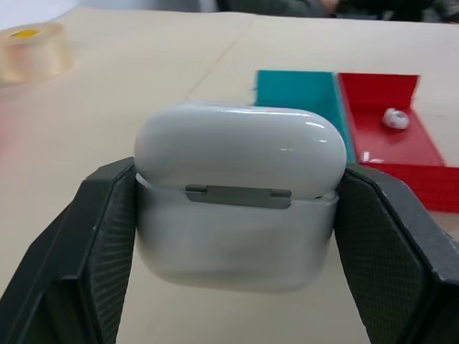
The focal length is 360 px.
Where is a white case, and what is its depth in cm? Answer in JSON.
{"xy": [237, 192], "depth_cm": 8.3}
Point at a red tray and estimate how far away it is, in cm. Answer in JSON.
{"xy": [391, 132], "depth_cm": 33.6}
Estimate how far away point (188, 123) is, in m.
0.084
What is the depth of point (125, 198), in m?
0.085
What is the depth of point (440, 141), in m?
0.323
